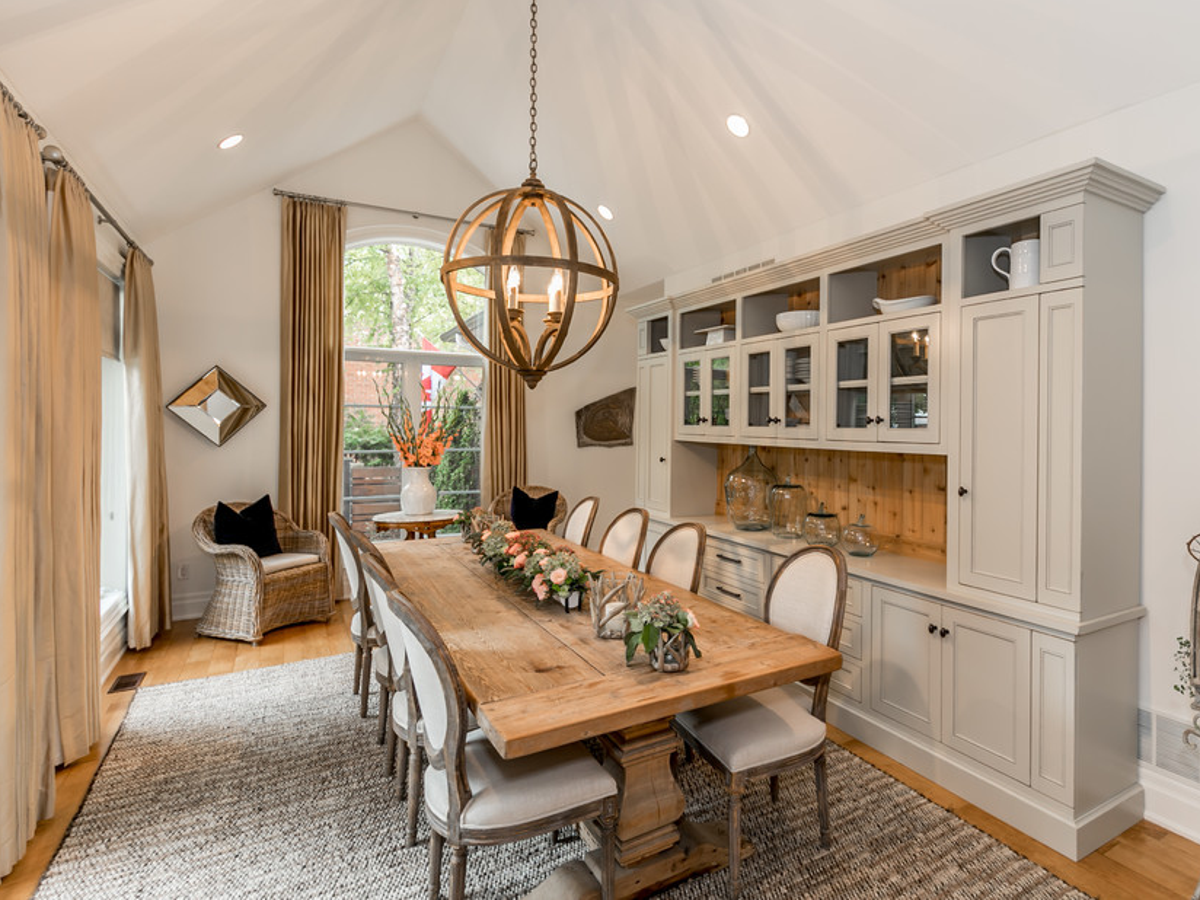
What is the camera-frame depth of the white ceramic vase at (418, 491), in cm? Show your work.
Edge pixels: (418, 466), (418, 515)
Actual span across the line of sight ≈ 35.9 cm
Apparent span = 515 − 466 = 49 px
Focal length ≈ 670 px
Distance from the camera = focal length × actual span / apparent span = 670 × 35.9 / 49 = 490.9 cm
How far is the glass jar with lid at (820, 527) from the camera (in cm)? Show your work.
Edge pixels: (821, 502), (821, 544)
Actual span across the line of sight ≈ 22.1 cm
Apparent span = 544 − 502 = 42 px
Distance from the camera = focal length × actual span / apparent span = 670 × 22.1 / 42 = 352.5 cm
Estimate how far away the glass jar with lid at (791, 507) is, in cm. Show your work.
Edge pixels: (788, 476), (788, 538)
Actual span across the line of sight ≈ 36.4 cm
Apparent span = 538 − 476 = 62 px
Distance from the camera = focal length × actual span / apparent span = 670 × 36.4 / 62 = 393.4 cm
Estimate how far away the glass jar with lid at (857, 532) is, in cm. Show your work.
Edge pixels: (860, 513), (860, 557)
Actual span across the line of sight ≈ 21.8 cm
Apparent span = 557 − 513 = 44 px
Distance from the camera = focal length × actual span / apparent span = 670 × 21.8 / 44 = 332.0 cm
